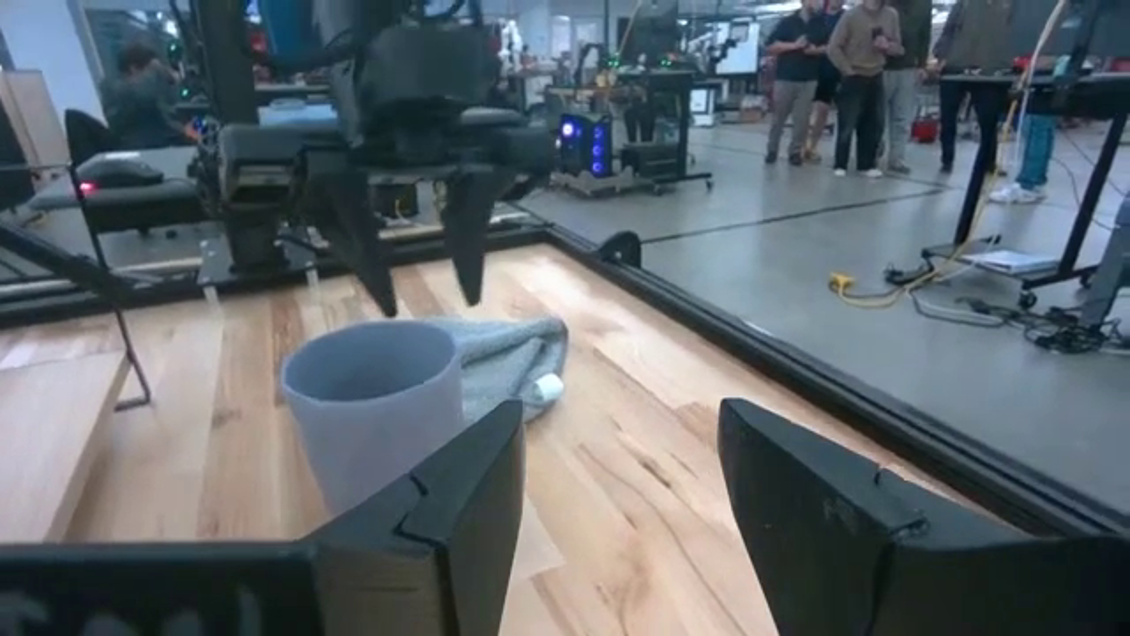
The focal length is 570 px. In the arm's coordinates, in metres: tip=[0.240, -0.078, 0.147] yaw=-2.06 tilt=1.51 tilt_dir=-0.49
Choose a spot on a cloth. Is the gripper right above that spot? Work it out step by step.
Cloth: pixel (512, 352)
Going straight down, the gripper lands: below the image
Error right in the image ≈ -0.052 m
Error up in the image ≈ 0.335 m
Image right, in the arm's axes = (cos(yaw), sin(yaw)) = (cos(-2.06), sin(-2.06)) = (-0.470, -0.883)
Image up, in the arm's axes = (-sin(yaw), cos(yaw)) = (0.883, -0.470)
Move = error right · image right + error up · image up = -0.052 · (-0.470, -0.883) + 0.335 · (0.883, -0.470) = (0.320, -0.112) m
Target = tip + move = (0.240, -0.078) + (0.320, -0.112) = (0.560, -0.190) m
Length of the move = √(0.320² + (-0.112)²) = 0.339 m
Lined up (within 0.02 m)? 0.339 ≥ 0.02, so no
